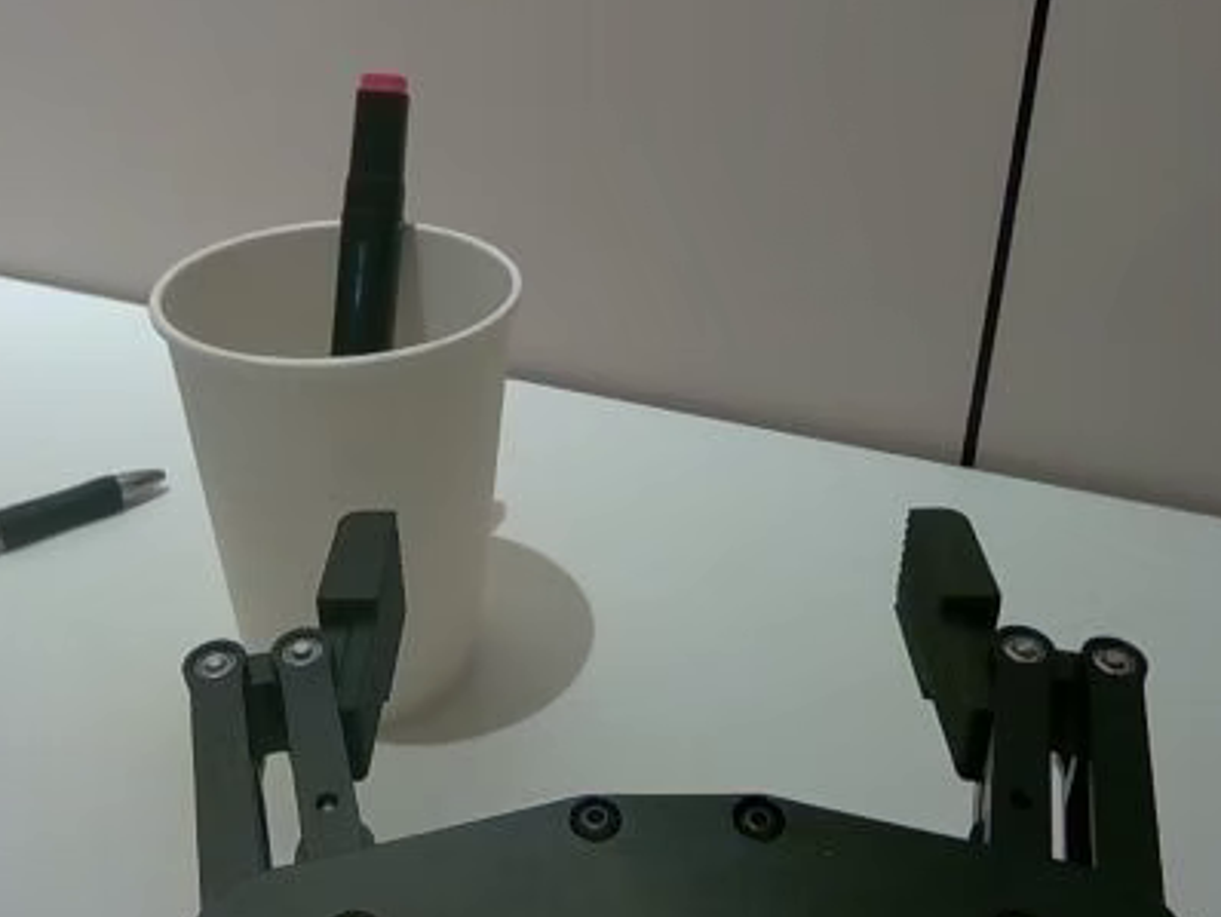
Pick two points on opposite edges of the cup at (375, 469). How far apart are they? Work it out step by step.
Physical span ≈ 7.1 cm
Edge pixels: (193, 448), (495, 484)
Span in pixels = sqrt((495 - 193)^2 + (484 - 448)^2) = 304 px
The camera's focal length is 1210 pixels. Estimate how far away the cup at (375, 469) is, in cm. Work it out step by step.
Depth = focal length * physical span / span in pixels = 1210 * 7.1 / 304 = 28.3 cm
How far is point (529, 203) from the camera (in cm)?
46.5
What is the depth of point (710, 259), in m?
0.446
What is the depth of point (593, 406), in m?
0.474
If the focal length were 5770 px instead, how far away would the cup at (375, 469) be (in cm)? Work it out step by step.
Depth = focal length * physical span / span in pixels = 5770 * 7.1 / 304 = 134.8 cm
